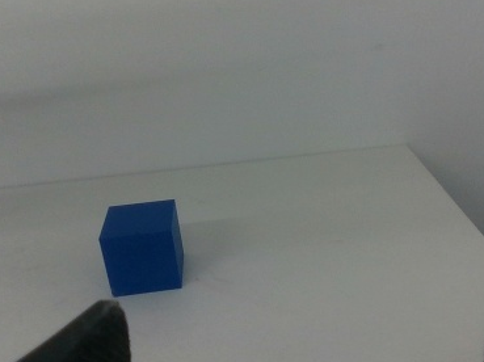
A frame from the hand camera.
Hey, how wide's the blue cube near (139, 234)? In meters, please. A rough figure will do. Looks like 0.06 m.
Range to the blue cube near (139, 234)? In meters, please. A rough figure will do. It's roughly 0.43 m from the lens.
